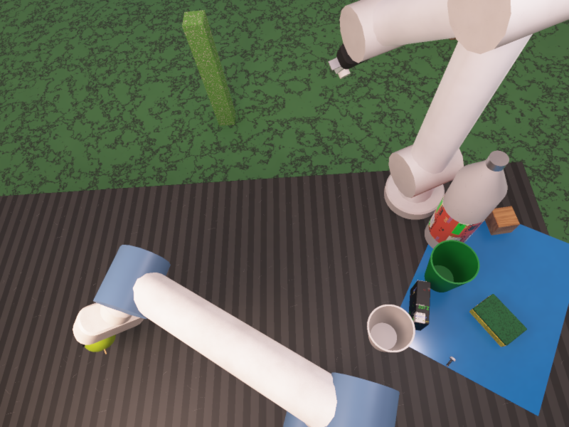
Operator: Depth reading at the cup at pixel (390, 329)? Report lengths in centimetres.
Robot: 79.3 centimeters
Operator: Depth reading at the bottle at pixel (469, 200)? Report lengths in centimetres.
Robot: 65.9 centimeters
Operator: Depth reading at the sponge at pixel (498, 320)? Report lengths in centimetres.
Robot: 75.8 centimeters
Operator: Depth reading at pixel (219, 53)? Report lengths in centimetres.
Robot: 213.4 centimeters
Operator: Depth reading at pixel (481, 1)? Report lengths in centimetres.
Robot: 43.3 centimeters
